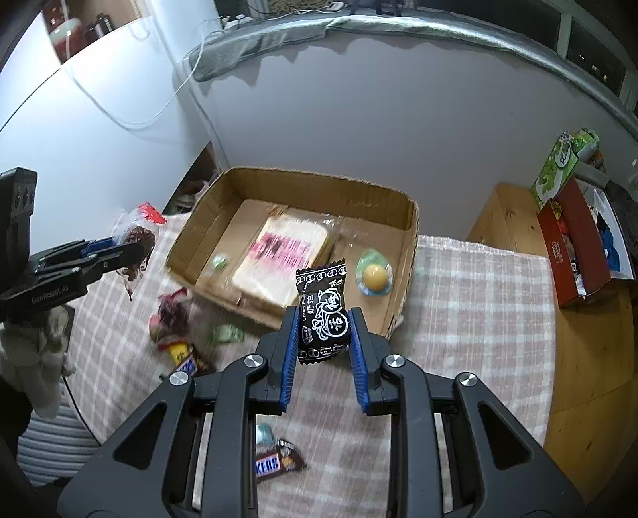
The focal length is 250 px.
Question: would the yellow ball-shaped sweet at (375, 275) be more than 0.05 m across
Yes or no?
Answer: No.

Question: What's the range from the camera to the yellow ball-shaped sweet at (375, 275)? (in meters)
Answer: About 0.250 m.

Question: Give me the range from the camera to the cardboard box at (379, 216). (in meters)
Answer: About 0.292 m.

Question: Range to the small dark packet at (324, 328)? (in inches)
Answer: About 4.3 in.

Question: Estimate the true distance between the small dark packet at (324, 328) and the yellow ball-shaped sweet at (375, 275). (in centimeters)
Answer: About 15.1 cm.

